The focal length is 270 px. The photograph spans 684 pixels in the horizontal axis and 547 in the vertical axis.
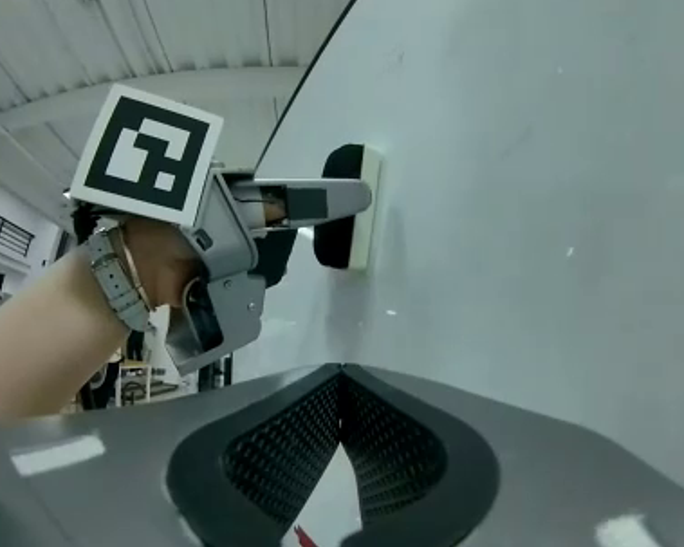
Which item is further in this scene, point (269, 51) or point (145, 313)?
point (269, 51)

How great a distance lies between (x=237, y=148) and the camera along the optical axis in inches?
80.69

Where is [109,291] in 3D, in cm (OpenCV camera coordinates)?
(-12.4, 1.3, 12.1)

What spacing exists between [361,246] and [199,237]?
0.12 m

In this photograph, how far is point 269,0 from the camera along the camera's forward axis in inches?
37.19

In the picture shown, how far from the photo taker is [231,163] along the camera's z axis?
7.334ft

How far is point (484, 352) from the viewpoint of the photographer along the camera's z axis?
0.12 m

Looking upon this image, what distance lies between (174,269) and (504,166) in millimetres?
188

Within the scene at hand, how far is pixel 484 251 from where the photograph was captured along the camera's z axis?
5.02 inches

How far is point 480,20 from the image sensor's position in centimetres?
12.2

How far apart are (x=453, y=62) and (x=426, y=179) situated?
87 millimetres

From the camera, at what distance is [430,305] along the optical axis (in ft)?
0.51

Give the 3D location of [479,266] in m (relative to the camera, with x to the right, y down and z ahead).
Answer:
(0.070, -0.003, 0.130)

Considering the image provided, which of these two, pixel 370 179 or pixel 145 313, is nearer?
pixel 145 313

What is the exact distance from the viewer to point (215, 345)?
0.16 metres

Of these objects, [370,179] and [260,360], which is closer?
[370,179]

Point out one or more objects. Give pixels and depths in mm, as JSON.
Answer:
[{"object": "eraser", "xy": [340, 246], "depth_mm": 208}]

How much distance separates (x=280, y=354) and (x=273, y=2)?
1588 millimetres
